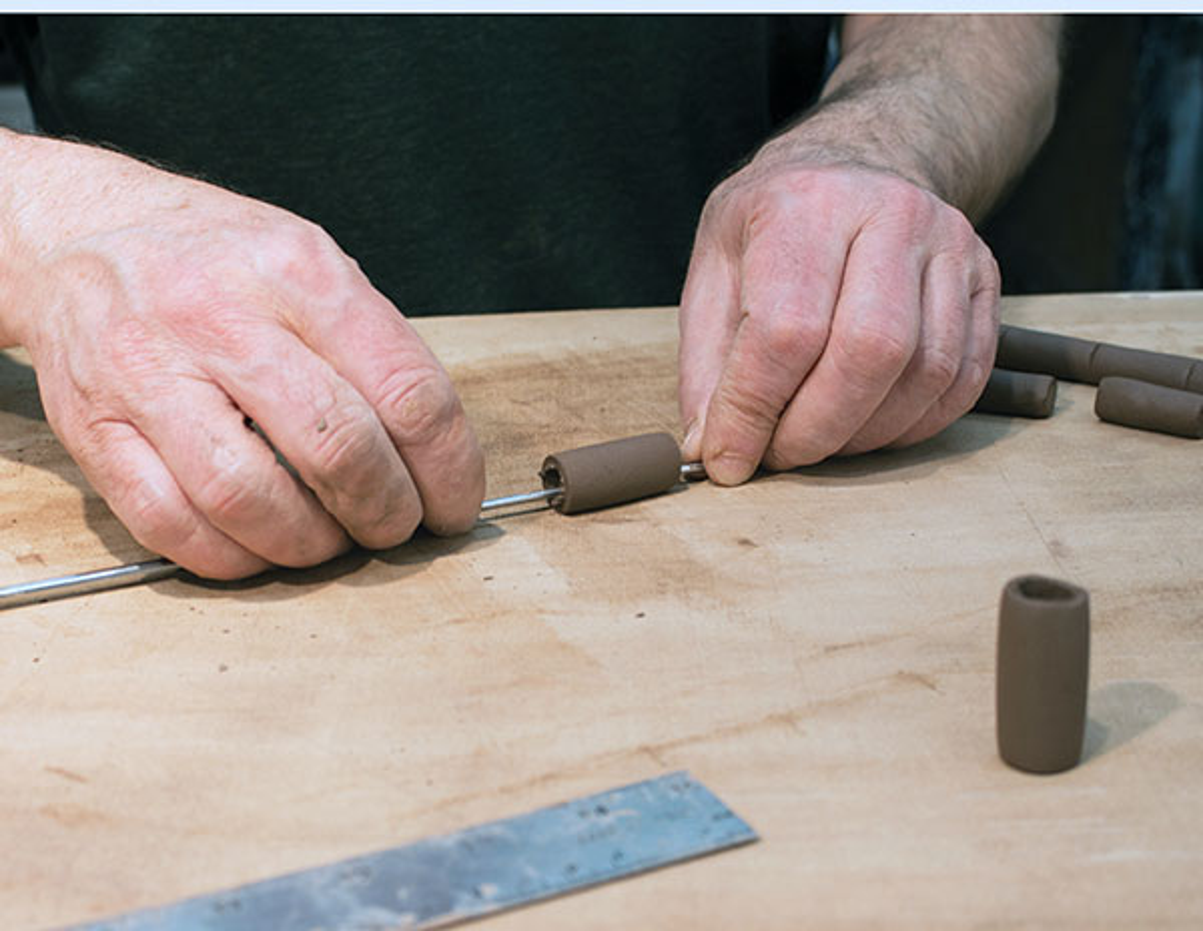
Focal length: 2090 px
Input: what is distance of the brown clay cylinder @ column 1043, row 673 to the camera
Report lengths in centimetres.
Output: 47.1 centimetres
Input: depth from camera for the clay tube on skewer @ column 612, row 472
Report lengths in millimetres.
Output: 598 millimetres
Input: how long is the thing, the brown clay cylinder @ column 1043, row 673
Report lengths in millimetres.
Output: 44 millimetres
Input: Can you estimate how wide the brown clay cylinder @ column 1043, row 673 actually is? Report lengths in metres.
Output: 0.021 metres
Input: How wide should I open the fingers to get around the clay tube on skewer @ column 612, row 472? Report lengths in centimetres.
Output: 1.7 centimetres
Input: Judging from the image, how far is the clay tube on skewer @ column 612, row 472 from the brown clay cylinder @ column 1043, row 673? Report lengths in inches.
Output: 6.5 inches
